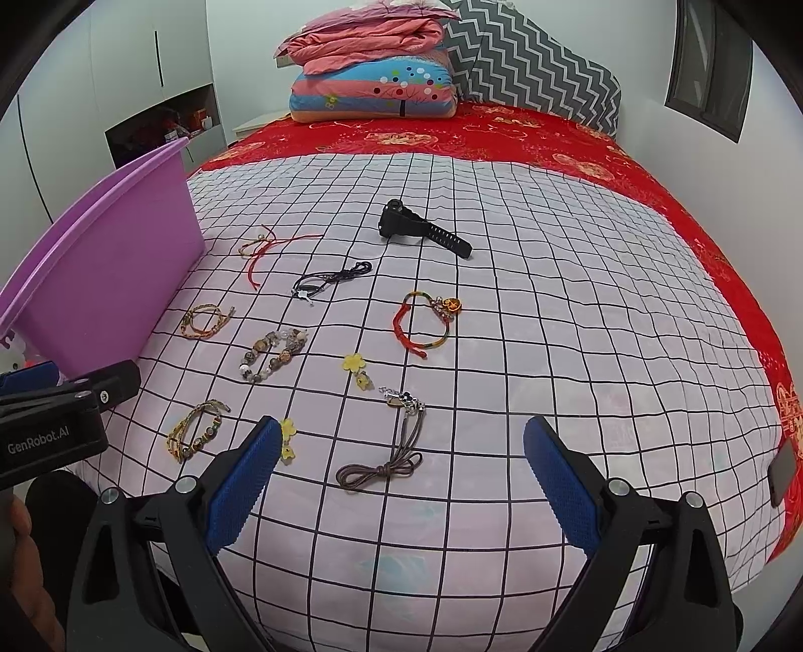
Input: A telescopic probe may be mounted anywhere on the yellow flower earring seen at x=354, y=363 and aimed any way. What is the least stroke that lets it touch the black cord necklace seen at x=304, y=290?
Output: around 9.5 cm
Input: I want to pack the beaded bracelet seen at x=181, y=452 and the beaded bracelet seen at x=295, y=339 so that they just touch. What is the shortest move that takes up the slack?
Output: around 3.4 cm
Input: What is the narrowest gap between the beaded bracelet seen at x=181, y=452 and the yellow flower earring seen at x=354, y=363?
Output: around 11.7 cm
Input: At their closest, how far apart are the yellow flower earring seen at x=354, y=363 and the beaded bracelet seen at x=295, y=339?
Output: around 4.8 cm
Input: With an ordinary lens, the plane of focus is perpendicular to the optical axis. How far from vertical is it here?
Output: around 49°
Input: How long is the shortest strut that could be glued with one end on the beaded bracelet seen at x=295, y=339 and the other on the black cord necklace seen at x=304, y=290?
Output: around 4.5 cm
